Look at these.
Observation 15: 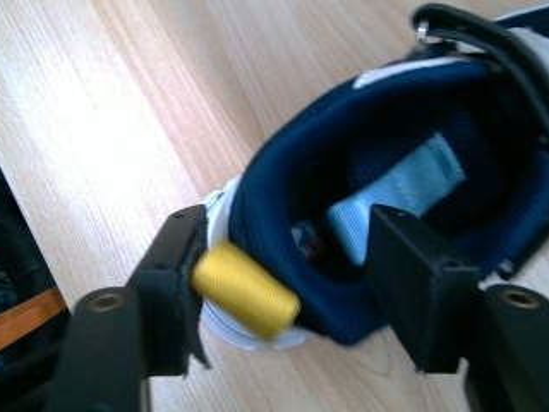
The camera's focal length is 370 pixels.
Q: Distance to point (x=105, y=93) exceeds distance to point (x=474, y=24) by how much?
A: 7.9 cm
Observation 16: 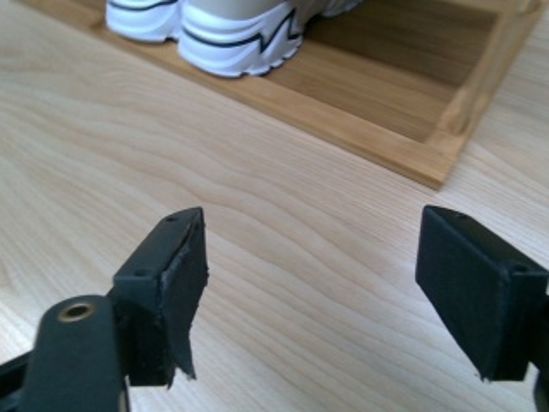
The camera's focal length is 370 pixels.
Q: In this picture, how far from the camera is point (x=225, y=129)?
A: 26.1 cm
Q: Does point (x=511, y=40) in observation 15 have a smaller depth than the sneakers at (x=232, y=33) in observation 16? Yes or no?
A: yes
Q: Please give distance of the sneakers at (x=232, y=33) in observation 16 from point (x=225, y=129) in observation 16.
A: 6.4 cm
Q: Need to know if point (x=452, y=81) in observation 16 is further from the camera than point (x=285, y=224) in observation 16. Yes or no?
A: yes
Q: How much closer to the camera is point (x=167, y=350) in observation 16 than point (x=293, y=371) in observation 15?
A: 10.6 cm
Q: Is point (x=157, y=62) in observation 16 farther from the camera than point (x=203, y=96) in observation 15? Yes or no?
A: yes
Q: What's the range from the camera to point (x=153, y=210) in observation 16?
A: 23.4 cm
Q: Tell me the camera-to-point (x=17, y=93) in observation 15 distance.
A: 19.0 cm
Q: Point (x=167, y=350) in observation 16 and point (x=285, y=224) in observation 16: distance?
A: 14.9 cm
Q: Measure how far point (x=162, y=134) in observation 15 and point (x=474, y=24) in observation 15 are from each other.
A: 14.2 cm
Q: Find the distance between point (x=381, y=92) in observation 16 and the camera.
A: 25.7 cm
